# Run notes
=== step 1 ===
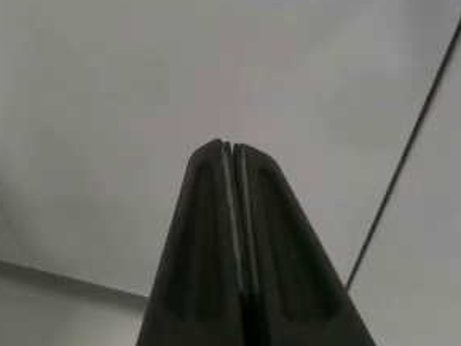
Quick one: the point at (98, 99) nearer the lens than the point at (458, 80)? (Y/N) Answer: N
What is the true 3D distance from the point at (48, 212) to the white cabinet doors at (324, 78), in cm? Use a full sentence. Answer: The 3D distance between the point at (48, 212) and the white cabinet doors at (324, 78) comes to 36.9 cm.
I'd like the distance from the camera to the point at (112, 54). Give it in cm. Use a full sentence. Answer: The camera sees the point at (112, 54) at a depth of 38.0 cm.
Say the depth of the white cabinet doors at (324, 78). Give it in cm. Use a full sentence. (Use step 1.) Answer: The white cabinet doors at (324, 78) lie at roughly 36.0 cm from the camera.
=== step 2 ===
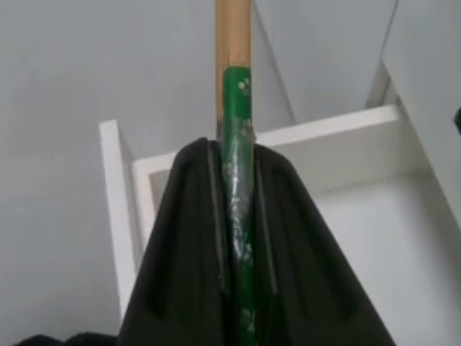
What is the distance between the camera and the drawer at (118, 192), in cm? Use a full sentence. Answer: The camera depth at the drawer at (118, 192) is 48.7 cm.
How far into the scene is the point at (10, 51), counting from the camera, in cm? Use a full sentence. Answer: The distance from the camera to the point at (10, 51) comes out to 132.0 cm.
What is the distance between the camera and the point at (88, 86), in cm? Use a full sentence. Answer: From the lens, the point at (88, 86) is about 125.0 cm away.
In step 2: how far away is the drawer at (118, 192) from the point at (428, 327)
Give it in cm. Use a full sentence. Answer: The point at (428, 327) and the drawer at (118, 192) are 36.5 cm apart.
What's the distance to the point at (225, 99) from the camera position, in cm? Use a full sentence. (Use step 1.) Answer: The image puts the point at (225, 99) at a depth of 39.2 cm.
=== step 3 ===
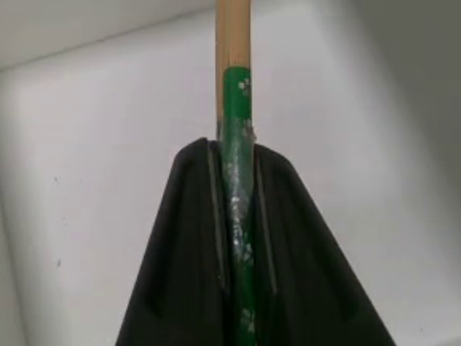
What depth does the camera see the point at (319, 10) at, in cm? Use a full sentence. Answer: The point at (319, 10) is at a depth of 43.6 cm.
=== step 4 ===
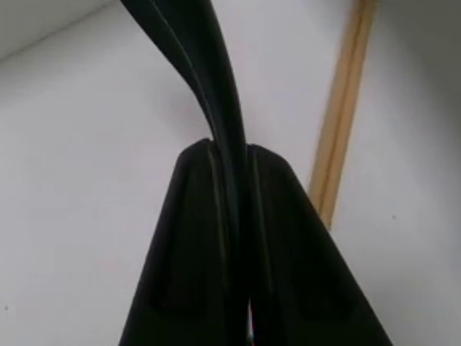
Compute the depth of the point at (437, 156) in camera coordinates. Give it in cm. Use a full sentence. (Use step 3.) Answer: The image puts the point at (437, 156) at a depth of 39.3 cm.
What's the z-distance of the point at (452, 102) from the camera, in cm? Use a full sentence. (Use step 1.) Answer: The distance from the camera to the point at (452, 102) comes out to 35.6 cm.
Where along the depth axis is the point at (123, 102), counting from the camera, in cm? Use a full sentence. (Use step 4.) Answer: From the lens, the point at (123, 102) is about 26.4 cm away.
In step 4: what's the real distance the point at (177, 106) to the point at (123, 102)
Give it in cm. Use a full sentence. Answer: The point at (123, 102) lies at a distance from the point at (177, 106) of about 2.8 cm.
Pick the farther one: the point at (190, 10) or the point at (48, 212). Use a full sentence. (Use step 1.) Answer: Between the point at (190, 10) and the point at (48, 212), the greater distance from the camera belongs to the point at (48, 212).
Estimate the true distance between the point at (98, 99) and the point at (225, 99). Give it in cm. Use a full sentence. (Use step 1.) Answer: Measured in 3D, the distance from the point at (98, 99) to the point at (225, 99) is 10.8 cm.
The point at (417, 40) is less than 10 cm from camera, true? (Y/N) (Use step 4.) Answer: N
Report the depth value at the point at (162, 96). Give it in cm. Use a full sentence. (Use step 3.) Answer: The distance between the lens and the point at (162, 96) is 40.1 cm.
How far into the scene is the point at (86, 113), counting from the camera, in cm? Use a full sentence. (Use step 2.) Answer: The point at (86, 113) sits 121.5 cm from the camera.
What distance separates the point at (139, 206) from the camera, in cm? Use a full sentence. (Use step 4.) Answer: Seen from the camera, the point at (139, 206) lies at a depth of 25.9 cm.
